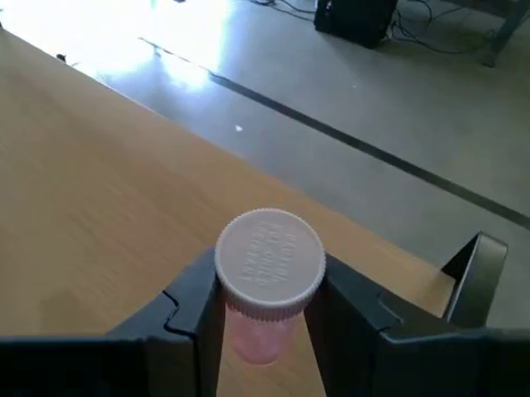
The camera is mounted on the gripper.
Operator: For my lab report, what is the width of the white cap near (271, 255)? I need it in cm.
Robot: 2.5
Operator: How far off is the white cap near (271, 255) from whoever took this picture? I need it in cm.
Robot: 8.4
